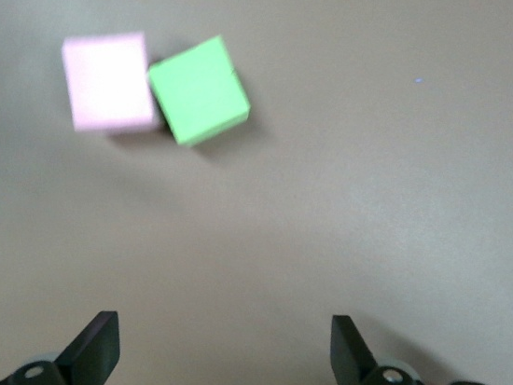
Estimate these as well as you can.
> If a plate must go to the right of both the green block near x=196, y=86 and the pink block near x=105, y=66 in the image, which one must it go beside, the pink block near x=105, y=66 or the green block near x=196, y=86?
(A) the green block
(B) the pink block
A
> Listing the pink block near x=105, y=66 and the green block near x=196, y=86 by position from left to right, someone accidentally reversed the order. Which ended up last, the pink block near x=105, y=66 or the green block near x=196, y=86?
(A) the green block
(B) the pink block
B
